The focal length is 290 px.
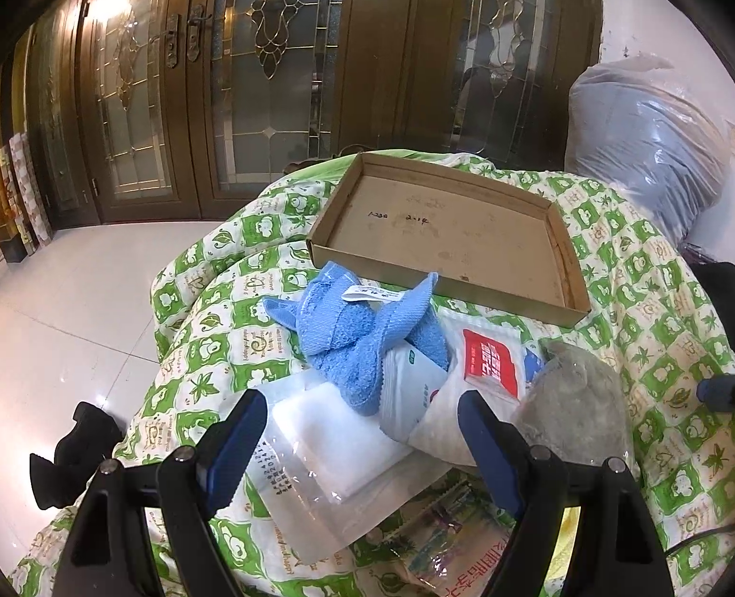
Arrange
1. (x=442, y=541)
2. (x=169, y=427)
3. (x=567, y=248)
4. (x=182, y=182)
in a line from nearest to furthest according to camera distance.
(x=442, y=541) < (x=169, y=427) < (x=567, y=248) < (x=182, y=182)

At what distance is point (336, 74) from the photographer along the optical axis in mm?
824

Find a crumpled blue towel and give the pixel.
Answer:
(361,335)

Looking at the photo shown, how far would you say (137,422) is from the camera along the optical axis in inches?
6.50

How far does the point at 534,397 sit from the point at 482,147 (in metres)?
1.106

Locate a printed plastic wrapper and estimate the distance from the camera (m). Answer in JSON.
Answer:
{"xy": [442, 545], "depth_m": 0.124}

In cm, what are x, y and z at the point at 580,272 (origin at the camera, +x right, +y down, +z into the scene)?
(24.9, -3.4, 27.9)

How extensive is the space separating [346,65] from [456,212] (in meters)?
0.856

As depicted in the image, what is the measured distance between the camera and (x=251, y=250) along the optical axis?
1.010 ft

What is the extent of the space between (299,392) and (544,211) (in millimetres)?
414

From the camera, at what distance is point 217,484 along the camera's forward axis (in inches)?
2.37

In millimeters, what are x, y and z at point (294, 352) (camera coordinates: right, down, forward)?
(-54, 40, 211)

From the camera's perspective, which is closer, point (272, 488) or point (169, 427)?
point (272, 488)

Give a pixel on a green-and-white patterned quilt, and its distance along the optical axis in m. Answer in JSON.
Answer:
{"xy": [213, 288], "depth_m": 0.276}

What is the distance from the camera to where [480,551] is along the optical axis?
0.376 feet

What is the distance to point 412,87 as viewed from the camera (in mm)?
842

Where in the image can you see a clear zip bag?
(327, 474)

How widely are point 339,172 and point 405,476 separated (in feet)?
1.272

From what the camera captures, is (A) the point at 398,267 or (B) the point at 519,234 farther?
(B) the point at 519,234

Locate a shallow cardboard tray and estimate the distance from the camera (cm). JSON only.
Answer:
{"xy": [556, 235], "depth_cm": 33.9}

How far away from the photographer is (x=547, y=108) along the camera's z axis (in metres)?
0.804

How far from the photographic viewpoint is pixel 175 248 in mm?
1066
